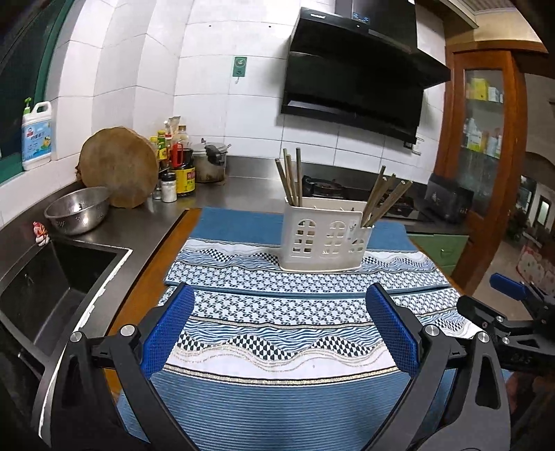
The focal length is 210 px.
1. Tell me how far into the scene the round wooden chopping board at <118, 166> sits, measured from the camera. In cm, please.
58.2cm
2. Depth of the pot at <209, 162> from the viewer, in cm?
94.0cm
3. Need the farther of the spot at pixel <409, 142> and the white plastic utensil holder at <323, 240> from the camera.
The spot at pixel <409, 142>
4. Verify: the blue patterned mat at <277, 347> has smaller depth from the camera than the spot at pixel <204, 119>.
Yes
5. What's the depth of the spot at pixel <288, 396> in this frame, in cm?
20.4cm
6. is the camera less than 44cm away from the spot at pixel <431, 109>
No
